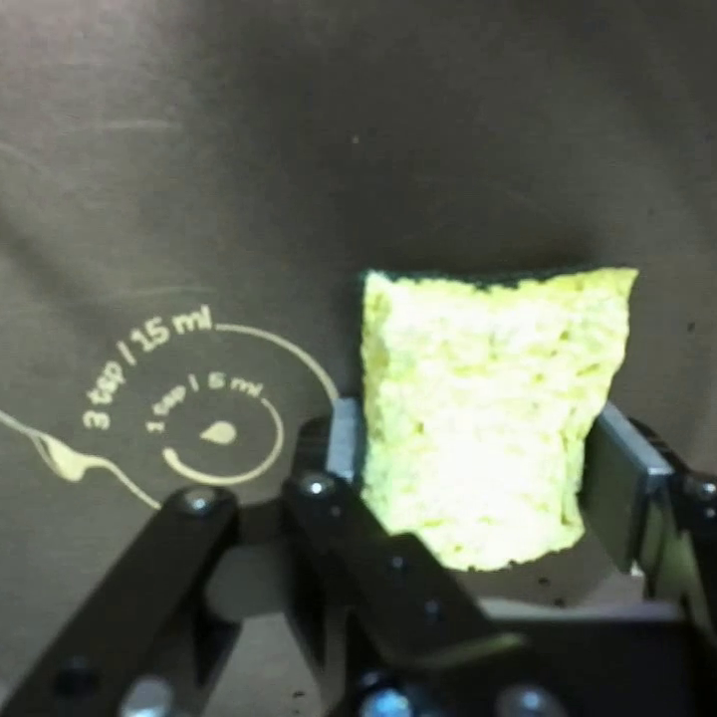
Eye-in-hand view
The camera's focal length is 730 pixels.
If the printed marking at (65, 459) got shoved away from the light green-yellow sponge, would it move to the right from the camera's view? no
If the light green-yellow sponge and the printed marking were swept rightward together in the camera's view, which of the light green-yellow sponge or the printed marking would be at the back, liable to be bumped from behind? the printed marking
